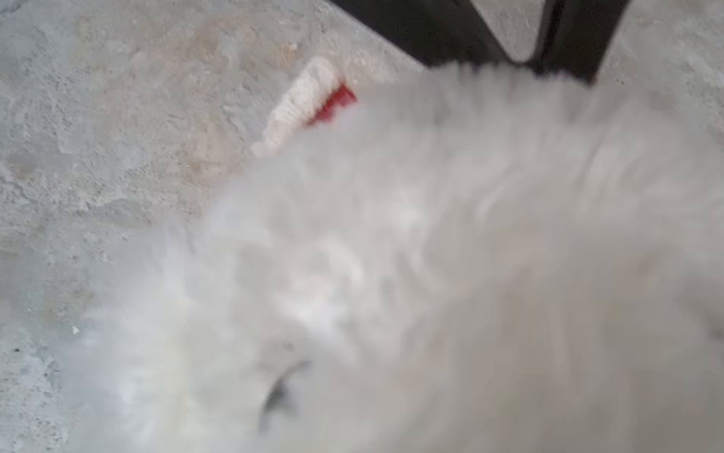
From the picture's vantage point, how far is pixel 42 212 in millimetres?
237

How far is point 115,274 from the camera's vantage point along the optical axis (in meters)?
0.218

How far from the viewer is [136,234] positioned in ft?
0.745

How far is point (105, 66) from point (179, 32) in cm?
3.8

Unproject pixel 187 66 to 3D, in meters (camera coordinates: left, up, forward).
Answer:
(0.082, 0.071, 0.272)

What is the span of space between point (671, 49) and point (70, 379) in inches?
12.03

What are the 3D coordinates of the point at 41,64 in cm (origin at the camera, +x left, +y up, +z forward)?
(15.0, 7.1, 28.1)

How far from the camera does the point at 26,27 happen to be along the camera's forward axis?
0.295m

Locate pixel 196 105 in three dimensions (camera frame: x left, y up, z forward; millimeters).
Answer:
(75, 51, 259)

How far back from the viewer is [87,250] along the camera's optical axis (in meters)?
0.226

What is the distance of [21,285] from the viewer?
22.1 cm

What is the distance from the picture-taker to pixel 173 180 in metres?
0.239

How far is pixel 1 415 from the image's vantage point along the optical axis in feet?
0.640

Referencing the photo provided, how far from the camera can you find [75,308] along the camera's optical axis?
21.3 cm
